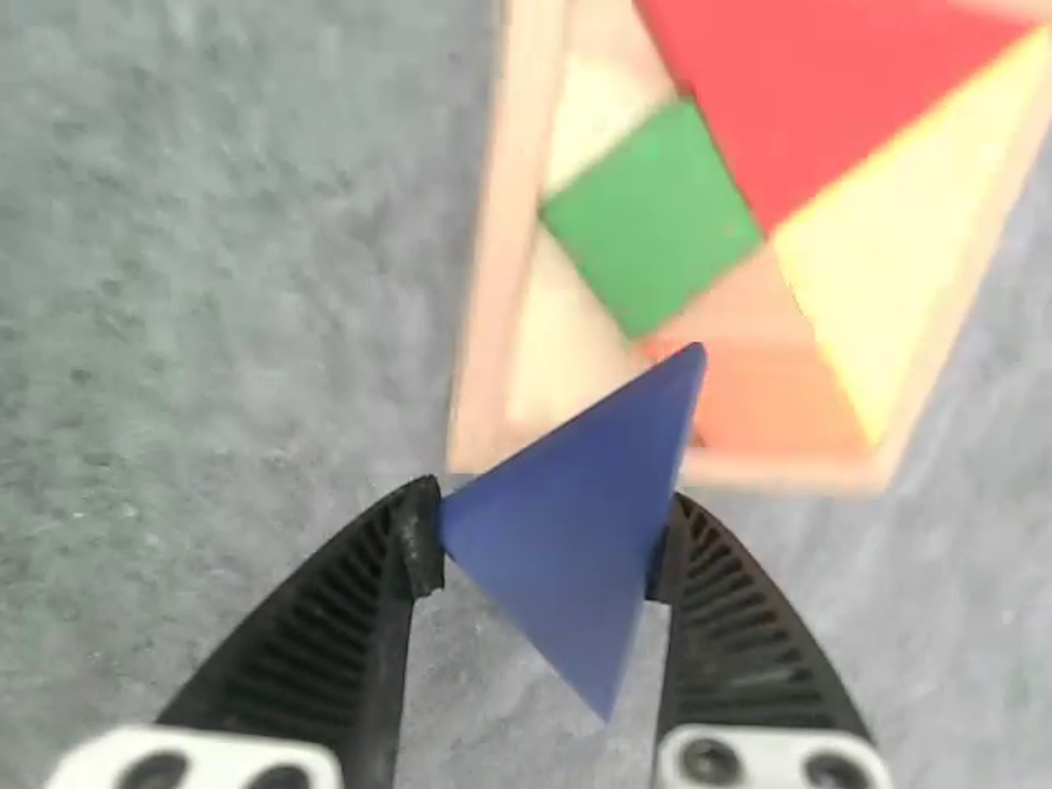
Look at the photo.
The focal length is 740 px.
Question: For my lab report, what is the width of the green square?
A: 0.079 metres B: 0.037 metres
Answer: B

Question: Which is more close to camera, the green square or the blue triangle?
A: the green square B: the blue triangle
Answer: B

